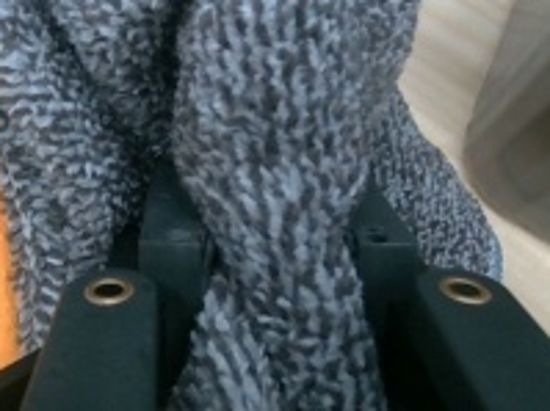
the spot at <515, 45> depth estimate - 21.7 cm
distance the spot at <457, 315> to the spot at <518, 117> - 13.6 cm
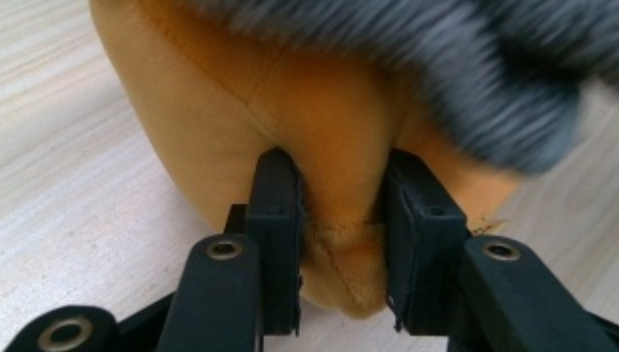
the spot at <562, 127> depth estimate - 6.7 cm
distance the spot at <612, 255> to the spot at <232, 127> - 17.0 cm
